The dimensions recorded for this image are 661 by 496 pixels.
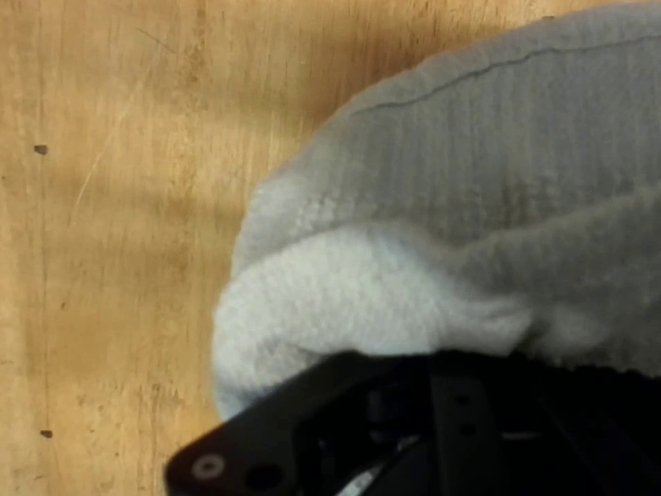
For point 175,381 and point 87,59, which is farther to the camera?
point 175,381

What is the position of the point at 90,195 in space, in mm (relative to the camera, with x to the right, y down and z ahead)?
(-116, -26, 252)

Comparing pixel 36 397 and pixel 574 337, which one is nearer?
pixel 574 337

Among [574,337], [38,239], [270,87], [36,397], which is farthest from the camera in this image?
[36,397]

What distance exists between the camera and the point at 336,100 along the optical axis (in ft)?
0.773

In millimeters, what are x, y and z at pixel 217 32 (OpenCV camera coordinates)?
(-51, -97, 231)

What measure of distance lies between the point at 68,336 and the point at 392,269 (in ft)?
0.728

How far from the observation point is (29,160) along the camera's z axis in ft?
0.818

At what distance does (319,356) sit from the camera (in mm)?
118

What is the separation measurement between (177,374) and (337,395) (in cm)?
19.0

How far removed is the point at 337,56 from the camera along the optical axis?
23.1 cm

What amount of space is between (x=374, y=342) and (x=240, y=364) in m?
0.032

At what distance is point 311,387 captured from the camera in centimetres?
10.7

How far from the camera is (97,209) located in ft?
0.830

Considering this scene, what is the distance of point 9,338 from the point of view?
271 millimetres

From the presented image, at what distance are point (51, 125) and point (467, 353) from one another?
223 mm

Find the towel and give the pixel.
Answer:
(499, 159)

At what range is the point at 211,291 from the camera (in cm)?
26.0
